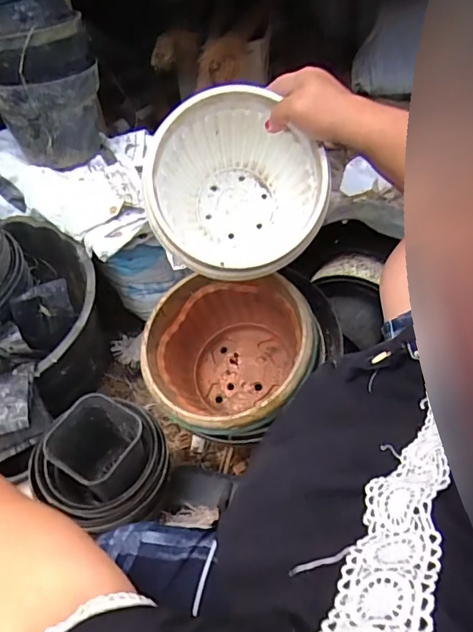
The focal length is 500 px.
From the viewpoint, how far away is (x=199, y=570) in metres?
0.393

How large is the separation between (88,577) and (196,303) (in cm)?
45.9

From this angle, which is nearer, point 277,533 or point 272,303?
point 277,533

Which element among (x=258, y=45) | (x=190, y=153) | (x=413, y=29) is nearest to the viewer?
(x=190, y=153)

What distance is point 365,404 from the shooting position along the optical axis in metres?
0.357

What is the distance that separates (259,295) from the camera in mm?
727

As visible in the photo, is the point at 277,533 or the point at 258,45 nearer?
the point at 277,533

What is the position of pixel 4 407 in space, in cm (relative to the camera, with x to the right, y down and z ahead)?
(-30.6, 12.0, 65.2)

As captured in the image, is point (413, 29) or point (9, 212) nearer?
point (9, 212)

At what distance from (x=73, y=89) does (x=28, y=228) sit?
0.790 ft

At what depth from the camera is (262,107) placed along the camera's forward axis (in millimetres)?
566

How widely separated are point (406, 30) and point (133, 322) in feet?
3.309

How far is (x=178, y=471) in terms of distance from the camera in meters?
0.756

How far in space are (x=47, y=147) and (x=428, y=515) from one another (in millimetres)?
786

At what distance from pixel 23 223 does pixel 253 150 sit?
0.441 m

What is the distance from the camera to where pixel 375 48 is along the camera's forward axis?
1289 millimetres

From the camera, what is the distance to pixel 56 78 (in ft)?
2.365

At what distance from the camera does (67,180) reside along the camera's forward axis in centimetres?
81.3

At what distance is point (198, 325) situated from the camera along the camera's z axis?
2.517 ft

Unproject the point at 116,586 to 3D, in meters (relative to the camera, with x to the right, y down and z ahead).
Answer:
(-0.077, 0.173, 0.318)

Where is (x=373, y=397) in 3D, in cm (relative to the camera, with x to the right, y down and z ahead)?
(10.0, 5.9, 36.1)

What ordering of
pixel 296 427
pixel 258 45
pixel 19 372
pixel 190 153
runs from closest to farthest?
pixel 296 427, pixel 190 153, pixel 19 372, pixel 258 45

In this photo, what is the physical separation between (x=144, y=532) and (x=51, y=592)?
13.4cm
